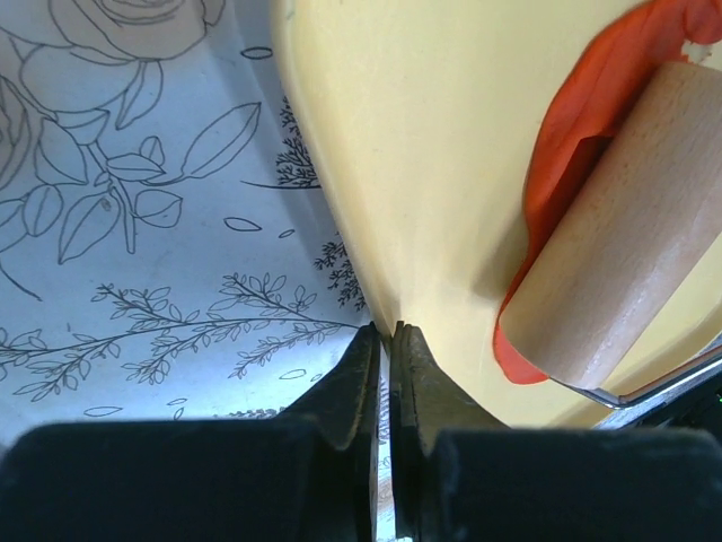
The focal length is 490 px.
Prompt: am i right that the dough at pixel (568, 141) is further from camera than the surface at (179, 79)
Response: Yes.

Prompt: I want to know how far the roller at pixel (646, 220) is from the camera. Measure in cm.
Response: The depth is 13.0 cm.

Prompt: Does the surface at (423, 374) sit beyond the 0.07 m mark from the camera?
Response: Yes.

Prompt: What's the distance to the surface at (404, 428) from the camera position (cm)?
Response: 7.2 cm from the camera.

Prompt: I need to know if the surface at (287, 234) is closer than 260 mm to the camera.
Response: Yes.

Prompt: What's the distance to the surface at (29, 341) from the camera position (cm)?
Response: 10.8 cm from the camera.

